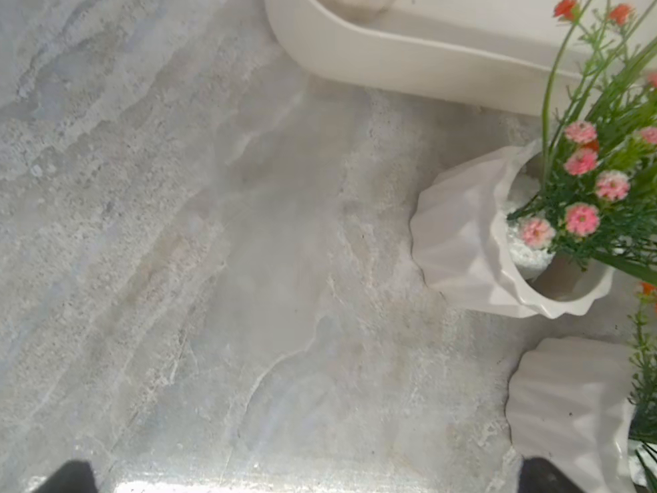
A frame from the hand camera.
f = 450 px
1. Find the depth of the point at [156, 214].
25.0 centimetres
2. How far does the camera sit from the point at [209, 147]?
25.9 centimetres
3. depth from camera for the point at [470, 239]
23.6 centimetres
4. Tell me how far into the scene the point at [0, 469] sits, measured from the camera.
22.1 centimetres
5. How much distance separates the camera from the point at [373, 166]?
28.8 centimetres
